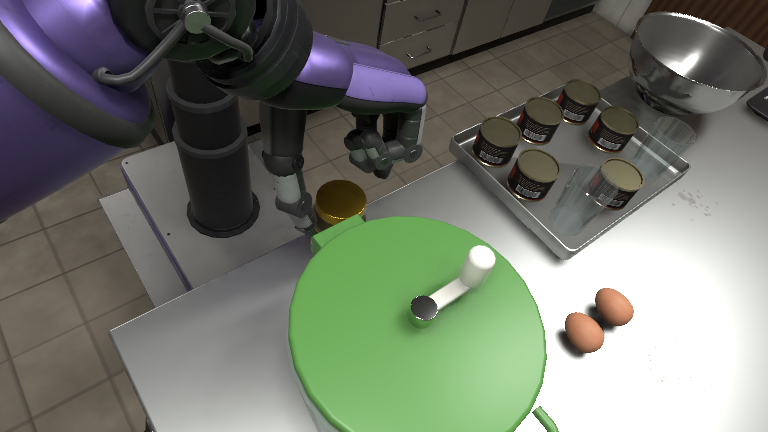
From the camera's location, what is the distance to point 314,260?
0.48 metres

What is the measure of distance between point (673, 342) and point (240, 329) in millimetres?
596

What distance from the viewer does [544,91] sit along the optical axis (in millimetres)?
2524

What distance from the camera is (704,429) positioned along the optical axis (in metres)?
0.62

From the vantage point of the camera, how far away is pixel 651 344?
2.255 feet

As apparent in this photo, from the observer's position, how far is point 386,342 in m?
0.44

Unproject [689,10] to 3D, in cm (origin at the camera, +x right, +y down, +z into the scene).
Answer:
(165.7, -111.5, 266.1)

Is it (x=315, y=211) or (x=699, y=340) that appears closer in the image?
(x=315, y=211)

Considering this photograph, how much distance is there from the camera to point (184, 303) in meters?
0.62

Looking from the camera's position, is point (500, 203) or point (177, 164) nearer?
point (500, 203)

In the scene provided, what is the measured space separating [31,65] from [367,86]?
0.23m

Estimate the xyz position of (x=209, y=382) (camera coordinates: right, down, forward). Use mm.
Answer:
(-202, 193, 569)

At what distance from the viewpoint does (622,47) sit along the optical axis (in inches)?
114.58

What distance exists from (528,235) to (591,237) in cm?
10.5

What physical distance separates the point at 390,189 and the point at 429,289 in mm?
1490

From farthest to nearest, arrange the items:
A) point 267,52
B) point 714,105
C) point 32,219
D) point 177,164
point 32,219
point 177,164
point 714,105
point 267,52

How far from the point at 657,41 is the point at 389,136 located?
0.85 meters

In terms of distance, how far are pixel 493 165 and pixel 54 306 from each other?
139.0cm

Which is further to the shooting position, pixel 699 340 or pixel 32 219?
pixel 32 219

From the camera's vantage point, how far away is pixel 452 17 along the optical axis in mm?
2218

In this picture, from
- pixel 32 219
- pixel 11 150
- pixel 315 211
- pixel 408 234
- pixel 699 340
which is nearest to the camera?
pixel 11 150

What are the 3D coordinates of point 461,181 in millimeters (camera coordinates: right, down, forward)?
(130, -58, 824)

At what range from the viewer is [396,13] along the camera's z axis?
1979mm
